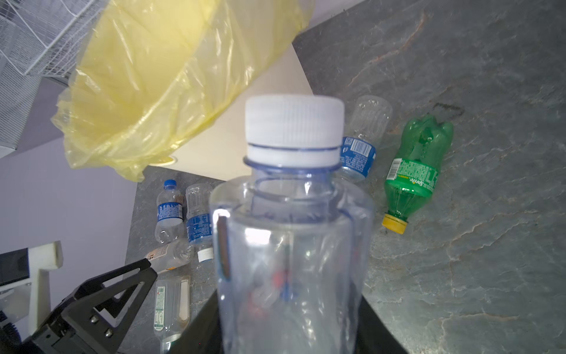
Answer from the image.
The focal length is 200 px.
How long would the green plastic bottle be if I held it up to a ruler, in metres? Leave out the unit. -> 0.160
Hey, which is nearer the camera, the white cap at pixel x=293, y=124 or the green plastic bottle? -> white cap
